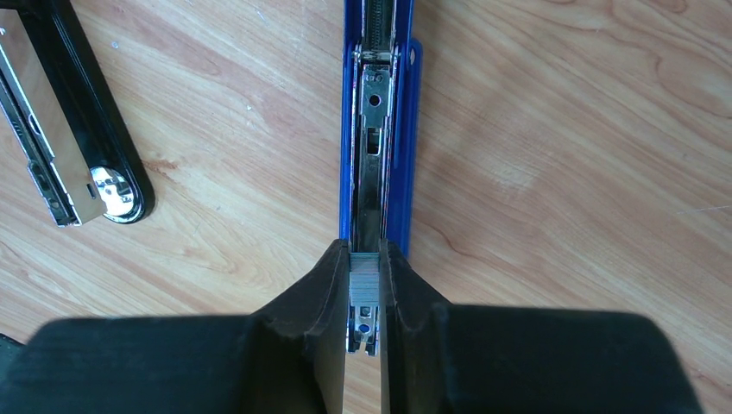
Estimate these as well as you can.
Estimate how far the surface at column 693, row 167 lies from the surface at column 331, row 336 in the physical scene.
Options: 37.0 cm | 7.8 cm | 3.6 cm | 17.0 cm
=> 17.0 cm
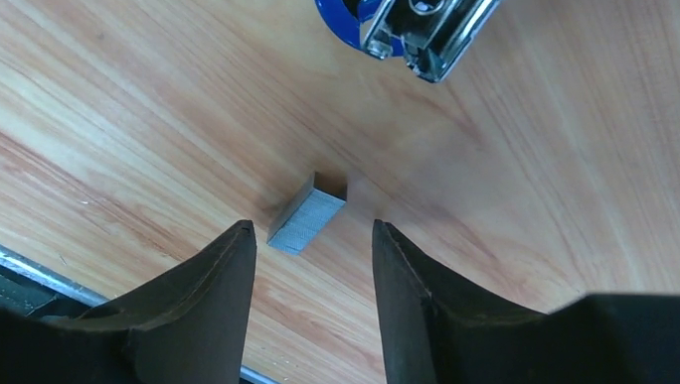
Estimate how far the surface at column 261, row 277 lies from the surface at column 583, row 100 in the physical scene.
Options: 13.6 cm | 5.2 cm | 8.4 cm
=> 13.6 cm
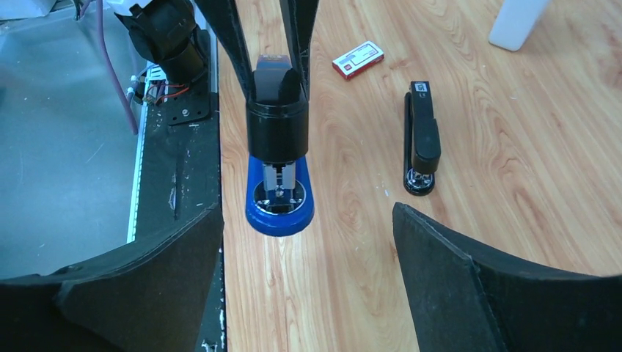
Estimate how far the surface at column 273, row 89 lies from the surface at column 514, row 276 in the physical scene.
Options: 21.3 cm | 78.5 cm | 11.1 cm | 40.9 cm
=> 11.1 cm
